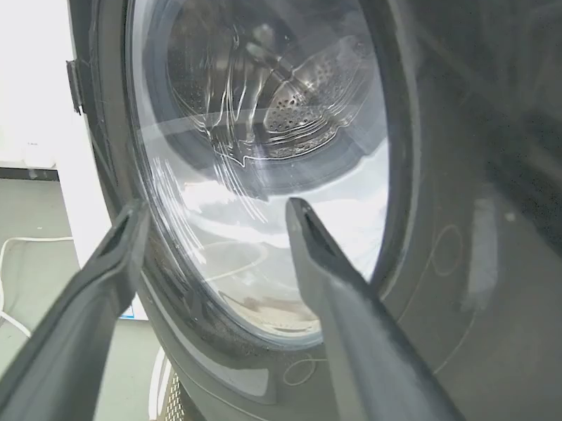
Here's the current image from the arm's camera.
Input: What's the range from the camera to the point at (15,234)? No need to be exact.
Output: Approx. 798 mm
Input: Estimate how far from the lens the point at (34,124) is. No need to be exact.
Output: Approx. 919 mm
Input: How distant is the point at (2,132) from the point at (84,244)? No need to be exact.
Output: Approx. 744 mm
Input: From the camera's point of view, how much farther is the point at (29,184) than the point at (73,154)? No need to be exact.
Output: Approx. 570 mm
Input: As seen in the photo, which lies farther from the camera: the point at (62,105) or the point at (2,132)?
Output: The point at (2,132)
Input: Estimate the camera's range to the point at (84,244). No need to be exact.
Output: Approx. 513 mm
